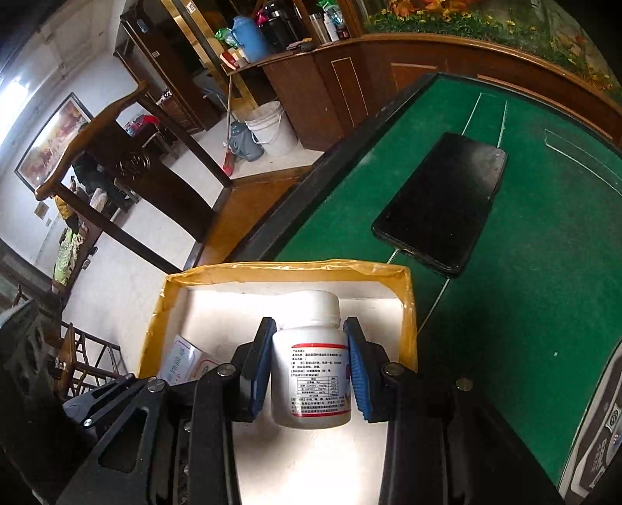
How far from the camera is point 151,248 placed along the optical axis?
5.532 ft

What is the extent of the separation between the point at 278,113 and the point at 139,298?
5.535 ft

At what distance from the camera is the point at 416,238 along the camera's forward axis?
0.487ft

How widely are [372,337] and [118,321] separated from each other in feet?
7.020

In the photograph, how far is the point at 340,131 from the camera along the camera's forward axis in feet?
4.035

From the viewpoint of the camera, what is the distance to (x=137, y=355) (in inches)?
47.64

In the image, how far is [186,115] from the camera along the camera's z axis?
2528 millimetres

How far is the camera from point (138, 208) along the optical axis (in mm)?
2298

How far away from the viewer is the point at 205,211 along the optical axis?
2.246 ft

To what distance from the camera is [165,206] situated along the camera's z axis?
56.1 cm

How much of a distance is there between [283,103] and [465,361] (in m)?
1.596

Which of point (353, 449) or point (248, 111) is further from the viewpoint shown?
point (248, 111)

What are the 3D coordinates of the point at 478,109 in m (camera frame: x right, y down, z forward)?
(0.215, -0.195, 0.201)

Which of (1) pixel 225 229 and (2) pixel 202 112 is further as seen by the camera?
(2) pixel 202 112

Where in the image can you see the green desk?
(525,272)

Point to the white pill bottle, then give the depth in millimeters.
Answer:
[311,373], 85 millimeters

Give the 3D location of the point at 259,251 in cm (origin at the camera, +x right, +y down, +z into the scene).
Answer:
(-4.2, -0.8, 19.7)

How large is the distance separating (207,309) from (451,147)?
255mm

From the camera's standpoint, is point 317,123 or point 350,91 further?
point 317,123
